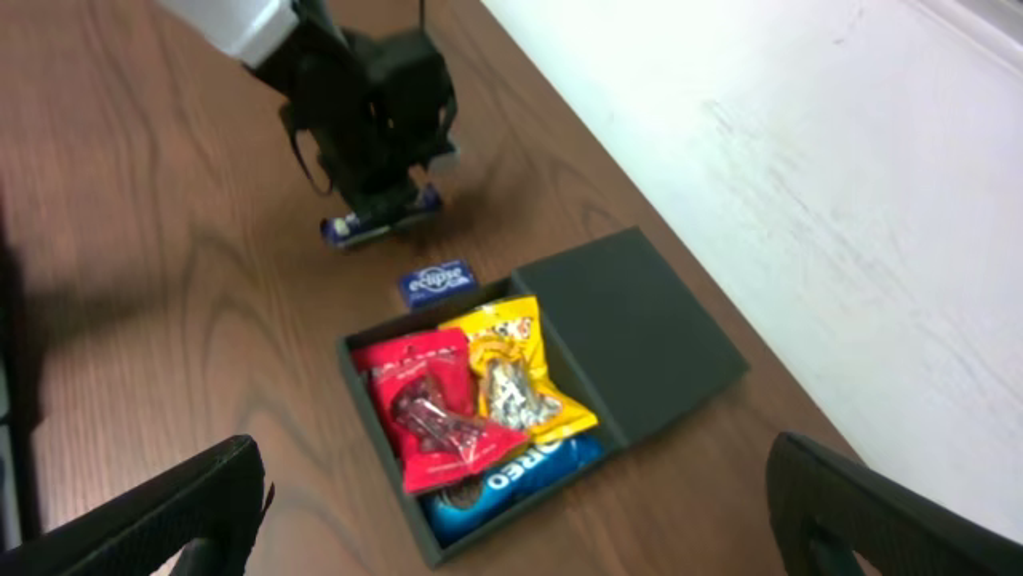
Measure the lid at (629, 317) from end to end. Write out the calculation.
True span ≈ 20.0 cm
Endpoints: (584, 246), (689, 410)
Apparent span = sqrt((689 - 584)^2 + (410 - 246)^2) = 195 px
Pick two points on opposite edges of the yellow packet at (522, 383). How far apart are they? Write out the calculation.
True span ≈ 14.7 cm
Endpoints: (484, 307), (551, 441)
Apparent span = sqrt((551 - 484)^2 + (441 - 307)^2) = 150 px
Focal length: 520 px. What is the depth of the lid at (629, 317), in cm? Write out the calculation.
Distance = focal length * true span / apparent span = 520 * 20.0 / 195 = 53.3 cm
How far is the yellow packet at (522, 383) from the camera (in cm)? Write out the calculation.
Distance = focal length * true span / apparent span = 520 * 14.7 / 150 = 51.0 cm
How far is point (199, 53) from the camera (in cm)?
72.0
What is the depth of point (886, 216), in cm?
53.7
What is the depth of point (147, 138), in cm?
61.9
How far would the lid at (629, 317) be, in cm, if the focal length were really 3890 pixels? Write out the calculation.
Distance = focal length * true span / apparent span = 3890 * 20.0 / 195 = 399.0 cm
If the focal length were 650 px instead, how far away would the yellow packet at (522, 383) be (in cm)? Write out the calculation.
Distance = focal length * true span / apparent span = 650 * 14.7 / 150 = 63.7 cm
